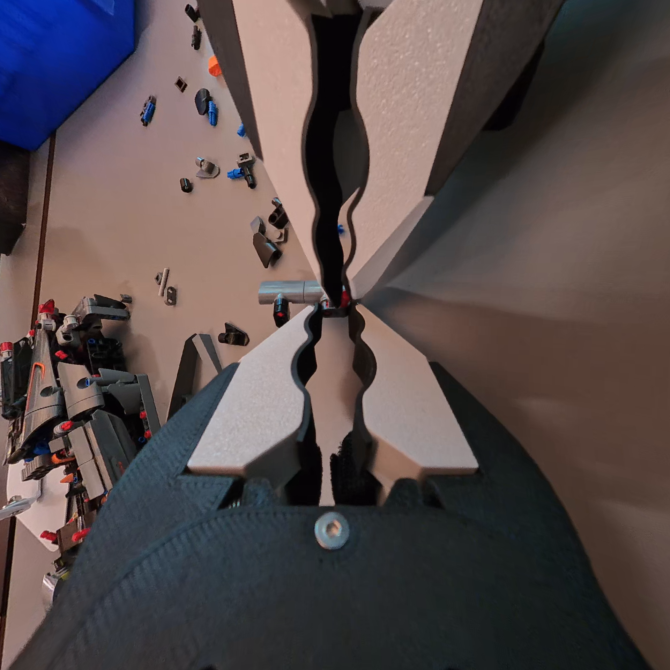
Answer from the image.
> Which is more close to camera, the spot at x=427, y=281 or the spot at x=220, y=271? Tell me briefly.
Looks like the spot at x=427, y=281.
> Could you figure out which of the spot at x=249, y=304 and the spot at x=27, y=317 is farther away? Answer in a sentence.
The farther one is the spot at x=27, y=317.
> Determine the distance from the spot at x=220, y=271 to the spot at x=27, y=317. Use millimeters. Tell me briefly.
About 373 mm.
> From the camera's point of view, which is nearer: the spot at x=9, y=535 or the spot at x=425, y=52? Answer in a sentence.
The closer one is the spot at x=425, y=52.
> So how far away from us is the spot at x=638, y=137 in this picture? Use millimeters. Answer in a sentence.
The depth is 105 mm.
